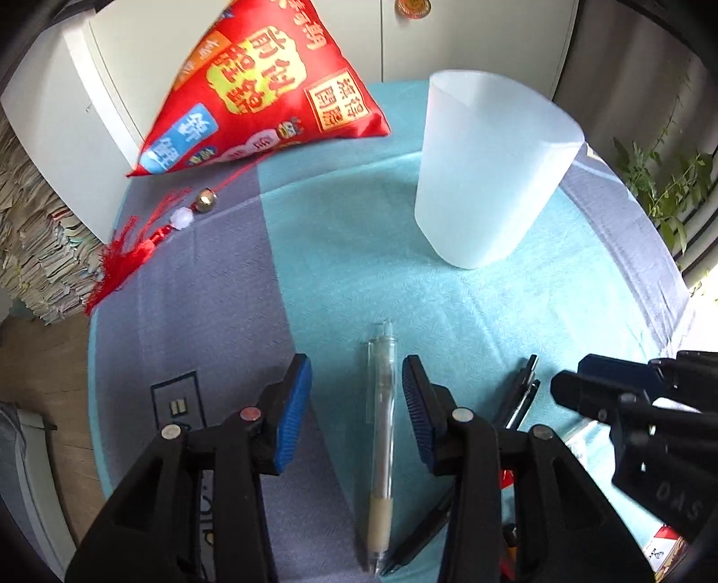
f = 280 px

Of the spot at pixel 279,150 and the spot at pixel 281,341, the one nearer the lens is the spot at pixel 281,341.
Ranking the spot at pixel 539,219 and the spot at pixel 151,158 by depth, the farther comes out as the spot at pixel 539,219.
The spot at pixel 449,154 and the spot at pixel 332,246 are 9 centimeters apart.
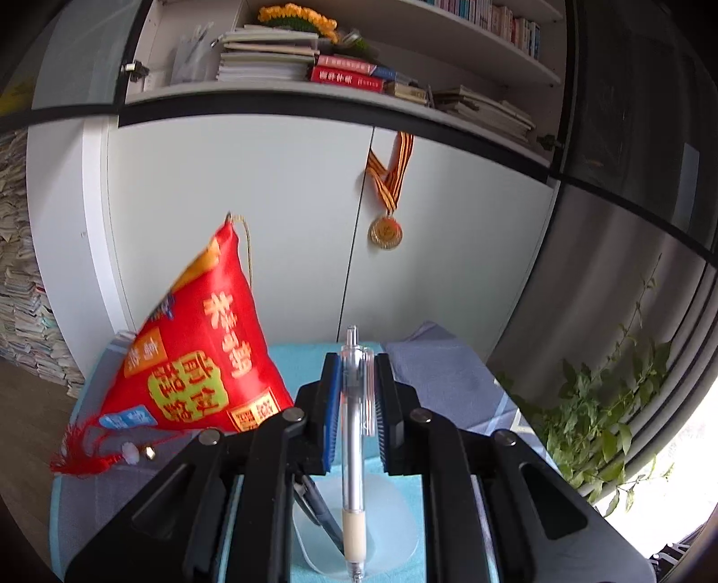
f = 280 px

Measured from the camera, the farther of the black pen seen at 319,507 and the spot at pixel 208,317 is the spot at pixel 208,317.
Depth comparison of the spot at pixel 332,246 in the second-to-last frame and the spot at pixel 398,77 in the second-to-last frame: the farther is the spot at pixel 398,77 in the second-to-last frame.
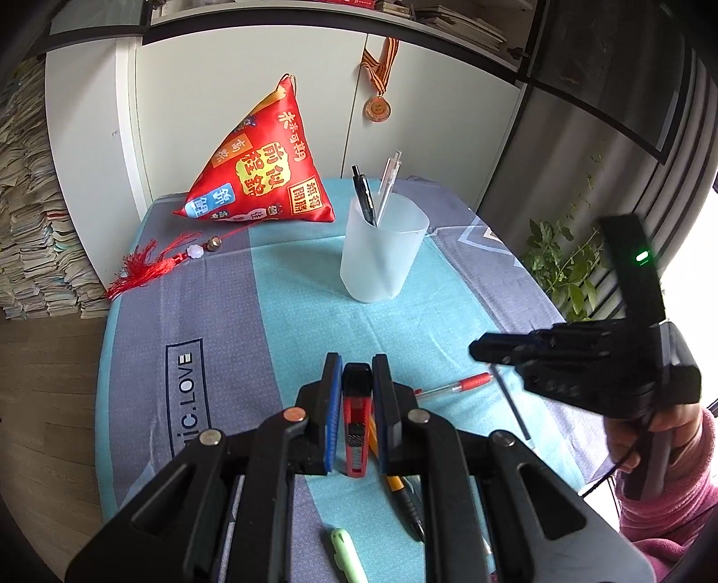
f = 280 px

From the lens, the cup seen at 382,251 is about 24 centimeters away.
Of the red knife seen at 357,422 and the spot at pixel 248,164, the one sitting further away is the spot at pixel 248,164.
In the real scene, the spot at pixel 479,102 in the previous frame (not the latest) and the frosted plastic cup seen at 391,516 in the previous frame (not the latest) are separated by 82 centimeters, point to point.
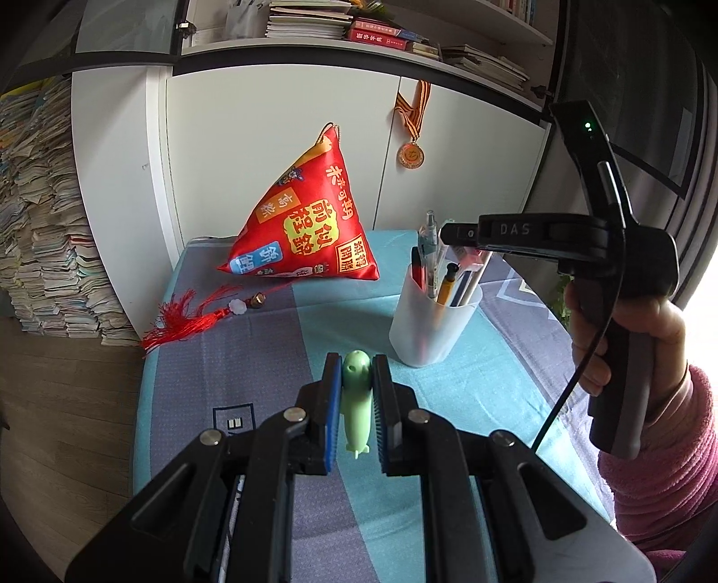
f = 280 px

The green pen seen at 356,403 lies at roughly 12 centimeters from the camera.
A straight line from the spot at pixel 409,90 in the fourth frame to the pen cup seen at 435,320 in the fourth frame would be 56 centimeters long.
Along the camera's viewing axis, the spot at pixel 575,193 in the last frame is 64 centimeters out.
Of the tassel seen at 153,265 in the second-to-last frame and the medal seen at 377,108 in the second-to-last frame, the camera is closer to the tassel.
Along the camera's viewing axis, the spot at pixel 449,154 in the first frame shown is 10 centimeters out.
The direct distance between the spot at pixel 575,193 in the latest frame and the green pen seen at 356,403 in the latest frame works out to 94 centimeters.
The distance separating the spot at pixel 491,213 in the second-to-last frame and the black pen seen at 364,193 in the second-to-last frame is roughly 87 centimeters.
